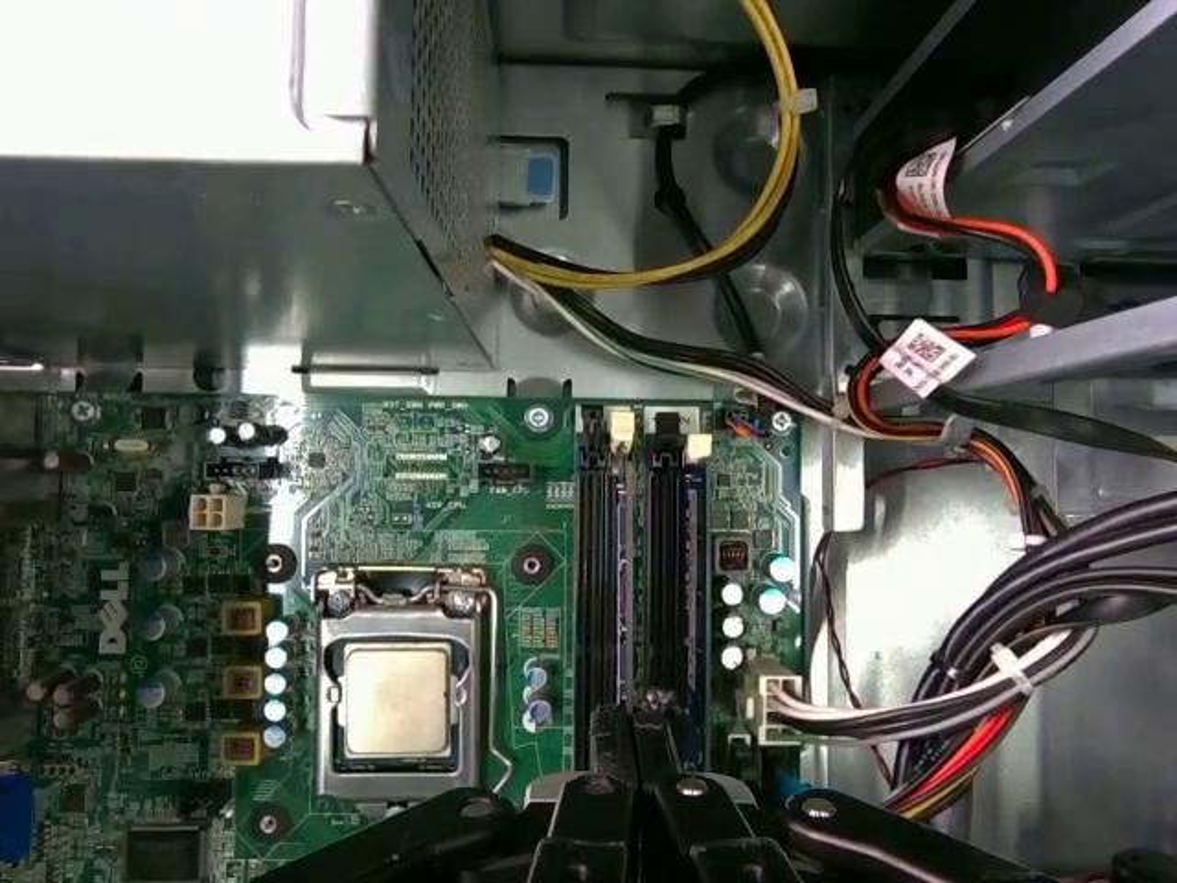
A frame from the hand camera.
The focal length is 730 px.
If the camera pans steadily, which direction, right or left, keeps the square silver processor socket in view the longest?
Left.
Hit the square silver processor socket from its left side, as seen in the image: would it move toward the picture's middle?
Yes.
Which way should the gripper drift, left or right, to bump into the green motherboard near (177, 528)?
Left.
